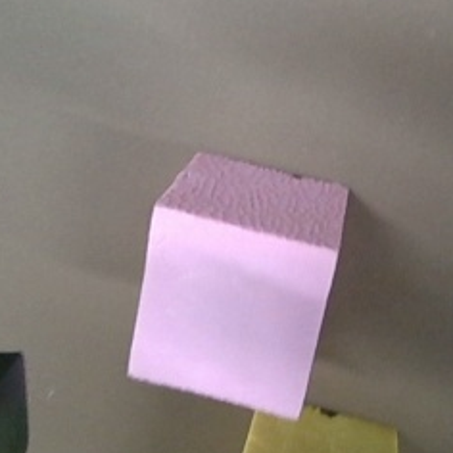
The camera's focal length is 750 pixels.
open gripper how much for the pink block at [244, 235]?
Somewhere near 0.059m.
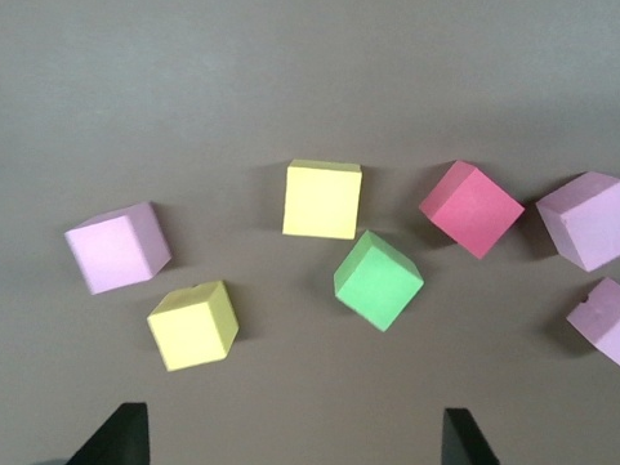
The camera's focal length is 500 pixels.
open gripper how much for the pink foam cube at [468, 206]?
Somewhere near 0.079m.
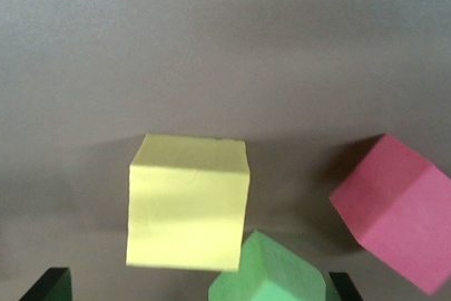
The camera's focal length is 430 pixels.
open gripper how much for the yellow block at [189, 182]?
Somewhere near 0.063m.
